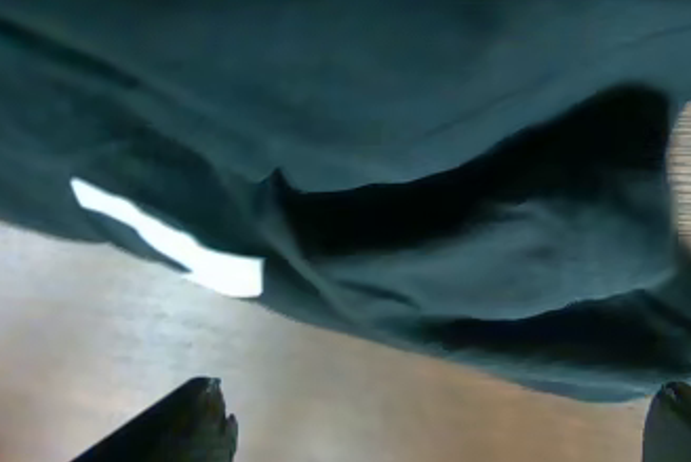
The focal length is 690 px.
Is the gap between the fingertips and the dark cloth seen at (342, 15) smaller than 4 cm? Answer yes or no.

No

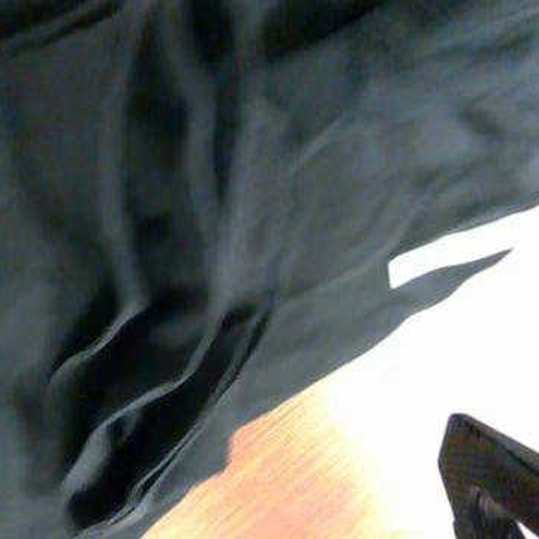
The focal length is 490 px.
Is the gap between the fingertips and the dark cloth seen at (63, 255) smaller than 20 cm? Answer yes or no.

Yes

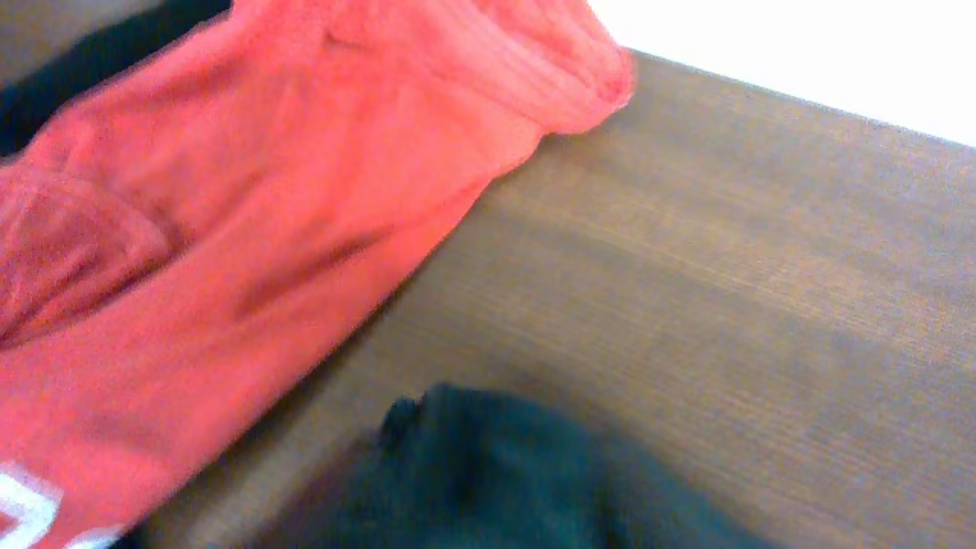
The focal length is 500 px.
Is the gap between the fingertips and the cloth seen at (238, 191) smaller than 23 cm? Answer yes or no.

Yes

